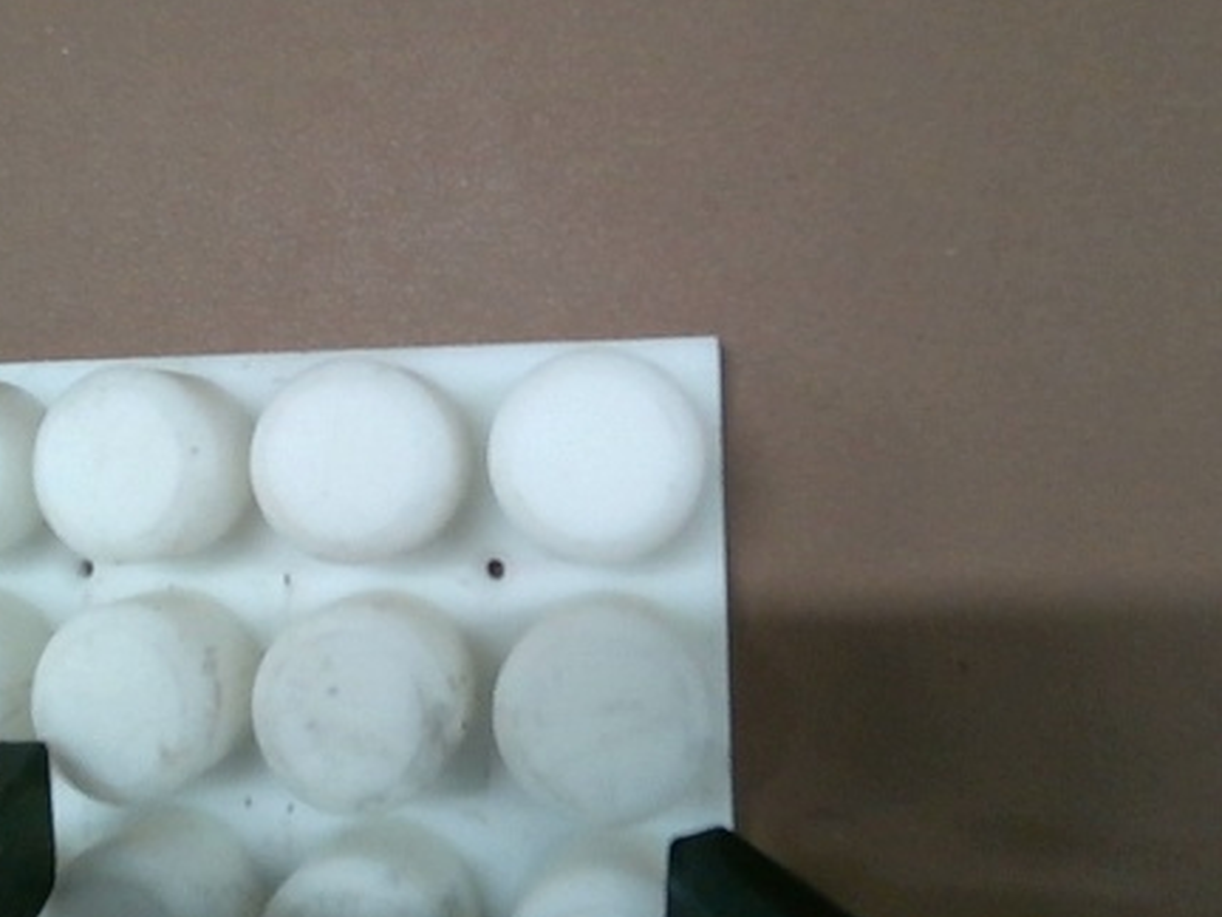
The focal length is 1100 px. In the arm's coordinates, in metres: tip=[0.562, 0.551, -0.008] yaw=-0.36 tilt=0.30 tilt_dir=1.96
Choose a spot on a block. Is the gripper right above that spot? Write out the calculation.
Block: pixel (352, 626)
Where the gripper would land: (390, 773)
Error right in the picture ≈ 0.002 m
Error up in the picture ≈ 0.025 m
Picture right, in the arm's axes = (cos(yaw), sin(yaw)) = (cos(-0.36), sin(-0.36)) = (0.936, -0.352)
Picture up, in the arm's axes = (-sin(yaw), cos(yaw)) = (0.352, 0.936)
Move = error right · picture right + error up · picture up = 0.002 · (0.936, -0.352) + 0.025 · (0.352, 0.936) = (0.011, 0.023) m
Goal = tip + move = (0.562, 0.551) + (0.011, 0.023) = (0.573, 0.574) m
Length of the move = √(0.011² + 0.023²) = 0.025 m
Lined up (within 0.02 m)? 0.025 ≥ 0.02, so no
